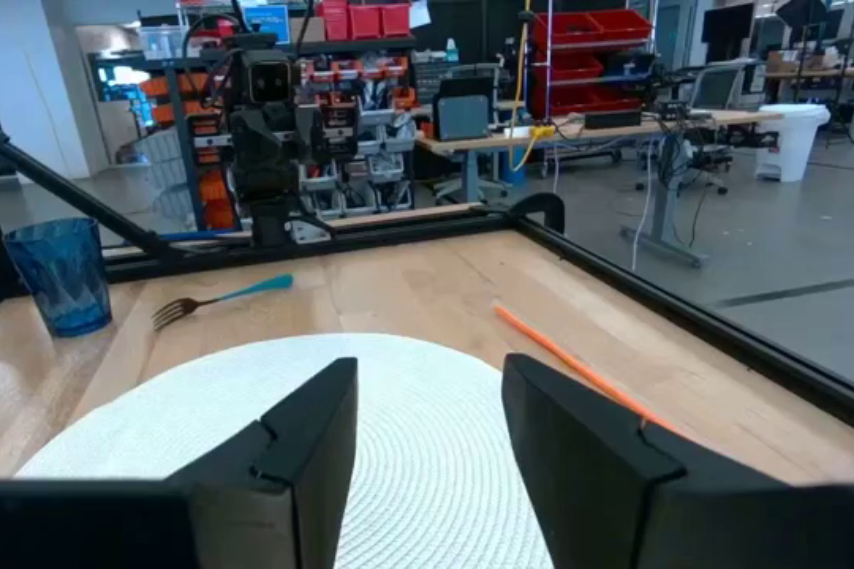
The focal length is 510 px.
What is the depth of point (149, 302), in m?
0.623
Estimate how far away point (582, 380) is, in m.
0.406
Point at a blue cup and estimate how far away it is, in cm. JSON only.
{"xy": [54, 247], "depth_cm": 51.4}
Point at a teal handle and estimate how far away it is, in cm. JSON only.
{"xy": [279, 283], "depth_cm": 63.9}
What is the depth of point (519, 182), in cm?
423.6
